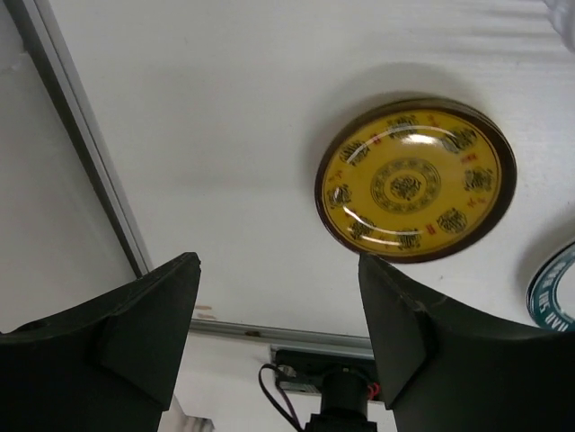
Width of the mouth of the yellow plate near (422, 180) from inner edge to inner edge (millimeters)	137
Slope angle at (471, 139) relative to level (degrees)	17
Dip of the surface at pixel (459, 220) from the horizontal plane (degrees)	14
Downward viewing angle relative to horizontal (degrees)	52
